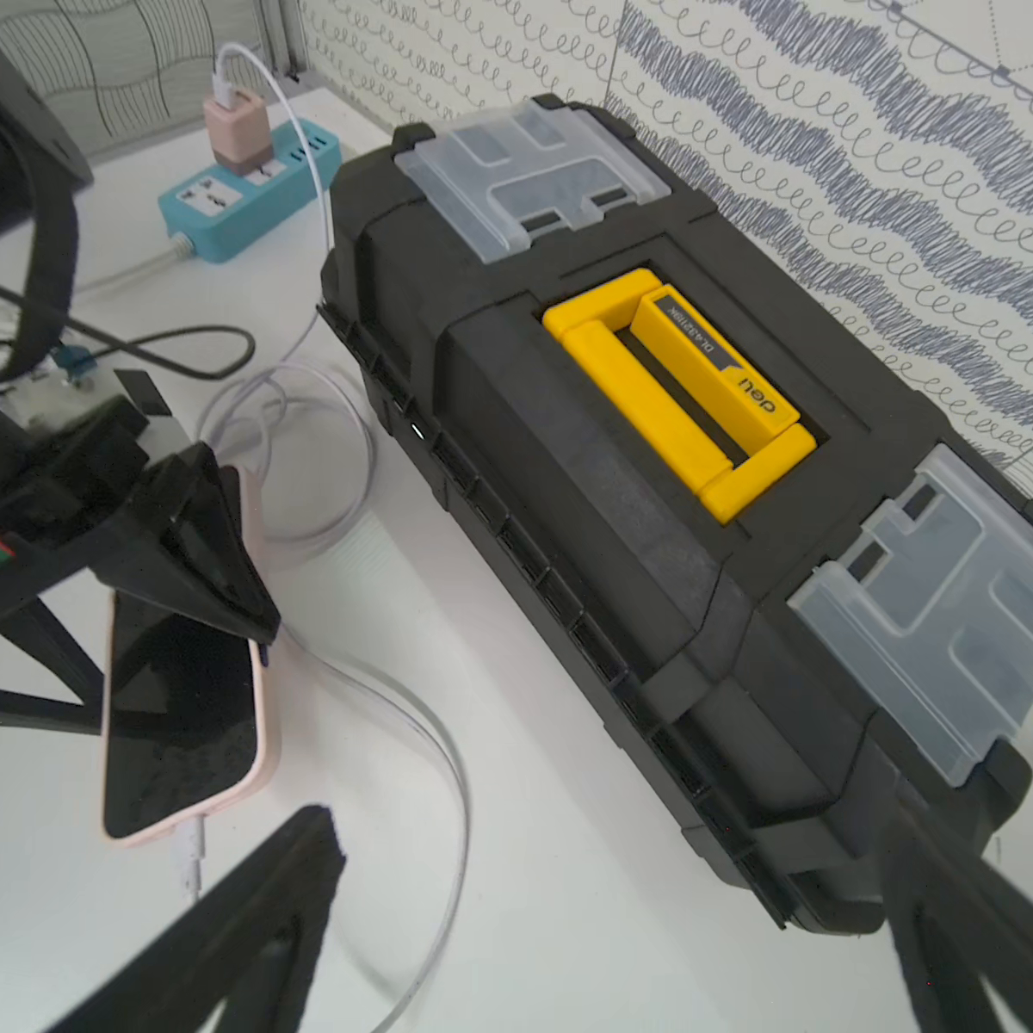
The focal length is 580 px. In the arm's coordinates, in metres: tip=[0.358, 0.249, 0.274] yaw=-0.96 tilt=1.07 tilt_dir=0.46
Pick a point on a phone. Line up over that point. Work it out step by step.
Phone: at (181, 708)
Where the gripper would land: (475, 897)
Error right in the image ≈ -0.138 m
Error up in the image ≈ 0.059 m
Image right, in the arm's axes = (cos(yaw), sin(yaw)) = (cos(-0.96), sin(-0.96)) = (0.574, -0.819)
Image up, in the arm's axes = (-sin(yaw), cos(yaw)) = (0.819, 0.574)
Move = error right · image right + error up · image up = -0.138 · (0.574, -0.819) + 0.059 · (0.819, 0.574) = (-0.031, 0.147) m
Target = tip + move = (0.358, 0.249) + (-0.031, 0.147) = (0.327, 0.396) m
Length of the move = √((-0.031)² + 0.147²) = 0.150 m
Lined up to begin with (within 0.02 m)? 0.150 ≥ 0.02, so no
